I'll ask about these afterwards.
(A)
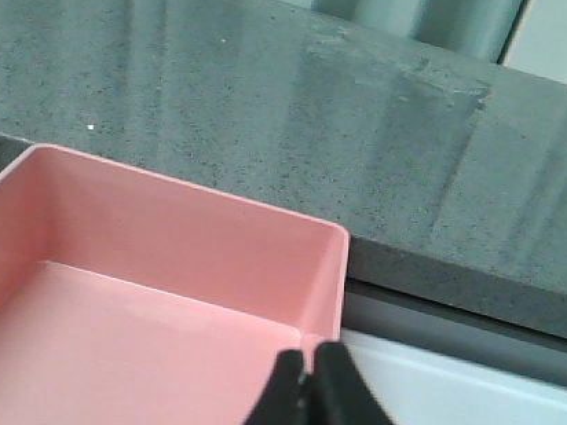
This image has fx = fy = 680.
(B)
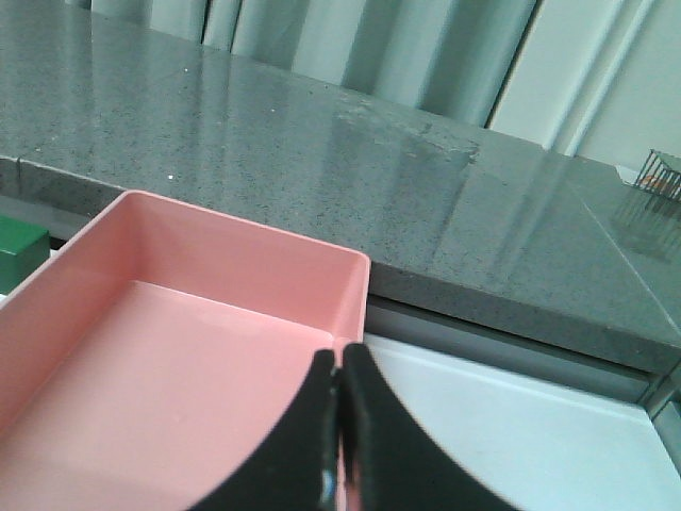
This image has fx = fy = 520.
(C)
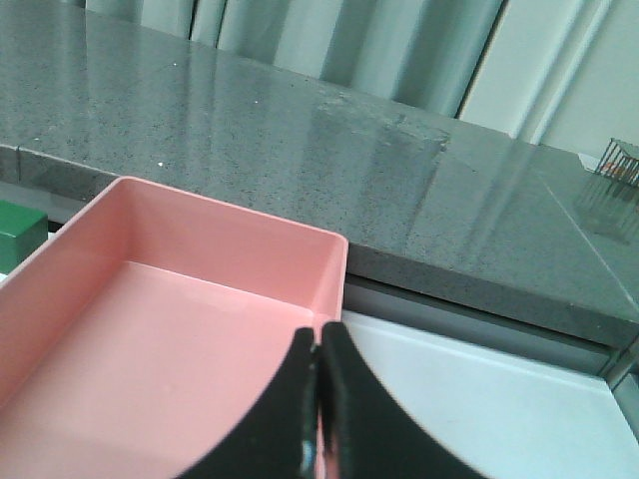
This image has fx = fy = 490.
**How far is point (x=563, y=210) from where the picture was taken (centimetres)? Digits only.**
77.8

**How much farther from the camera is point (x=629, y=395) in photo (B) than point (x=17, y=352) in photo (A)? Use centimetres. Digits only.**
12.8

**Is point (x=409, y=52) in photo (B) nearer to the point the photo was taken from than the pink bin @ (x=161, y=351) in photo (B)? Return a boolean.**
false

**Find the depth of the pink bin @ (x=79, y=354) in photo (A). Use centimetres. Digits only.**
47.1

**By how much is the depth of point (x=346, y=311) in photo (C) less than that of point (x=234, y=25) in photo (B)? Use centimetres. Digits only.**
47.3

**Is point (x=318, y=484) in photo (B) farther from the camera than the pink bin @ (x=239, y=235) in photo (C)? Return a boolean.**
false

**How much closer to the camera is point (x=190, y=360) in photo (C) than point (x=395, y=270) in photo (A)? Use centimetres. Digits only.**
8.1

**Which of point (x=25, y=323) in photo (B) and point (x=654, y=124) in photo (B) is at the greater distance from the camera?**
point (x=654, y=124) in photo (B)

